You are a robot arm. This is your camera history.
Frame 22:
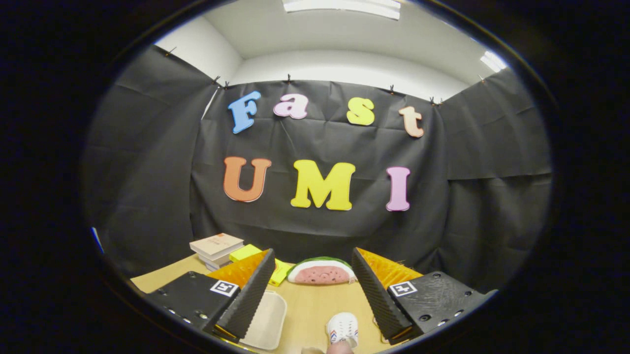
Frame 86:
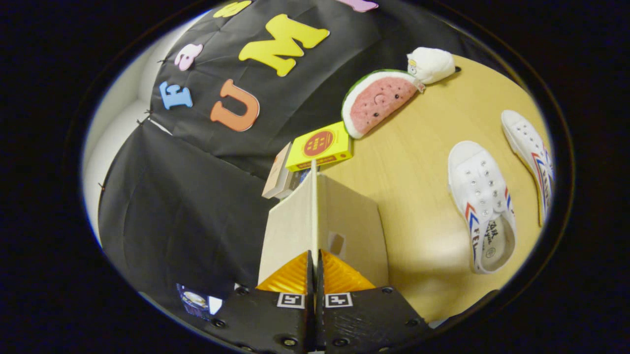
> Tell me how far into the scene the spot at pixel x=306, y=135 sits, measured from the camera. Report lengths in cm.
63.8
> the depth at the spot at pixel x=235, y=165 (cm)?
101.9
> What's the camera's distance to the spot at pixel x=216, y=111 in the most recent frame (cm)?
72.6
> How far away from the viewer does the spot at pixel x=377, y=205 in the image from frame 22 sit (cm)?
86.9
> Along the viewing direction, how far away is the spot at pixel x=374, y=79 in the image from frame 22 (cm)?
101.5
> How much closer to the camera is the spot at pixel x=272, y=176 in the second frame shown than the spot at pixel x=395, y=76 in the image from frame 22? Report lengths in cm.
30.4
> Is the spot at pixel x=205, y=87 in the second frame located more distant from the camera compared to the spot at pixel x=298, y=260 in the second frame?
yes
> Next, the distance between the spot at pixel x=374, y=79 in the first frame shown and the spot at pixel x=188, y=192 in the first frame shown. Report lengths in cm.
177.7
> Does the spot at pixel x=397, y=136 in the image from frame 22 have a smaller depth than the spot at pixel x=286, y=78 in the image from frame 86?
no
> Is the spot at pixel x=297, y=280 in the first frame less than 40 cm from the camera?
no
